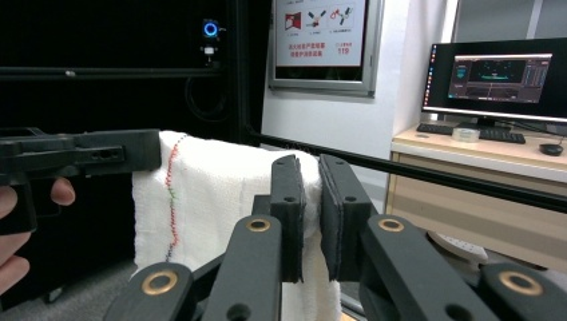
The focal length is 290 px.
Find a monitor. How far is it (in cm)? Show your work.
Pixel: (496, 80)
Endpoints: (493, 42), (495, 121)
Span in the image = sqrt((495 - 493)^2 + (121 - 42)^2) = 79 px
Physical span: about 37.1 cm
Depth = focal length * physical span / span in the image = 290 * 37.1 / 79 = 136.2 cm
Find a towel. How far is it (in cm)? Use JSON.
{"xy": [194, 195], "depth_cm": 16.8}
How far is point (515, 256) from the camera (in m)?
1.162
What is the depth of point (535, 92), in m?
1.284
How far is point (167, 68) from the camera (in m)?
1.223
